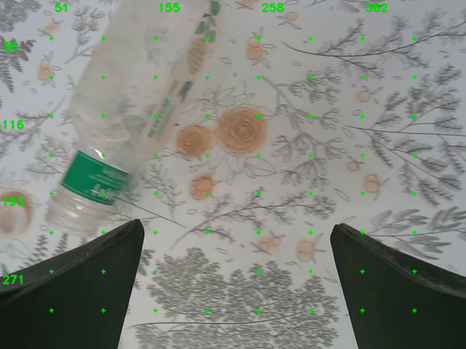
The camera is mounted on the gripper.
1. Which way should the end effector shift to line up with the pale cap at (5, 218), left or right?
left
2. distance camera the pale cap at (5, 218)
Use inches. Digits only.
10.8
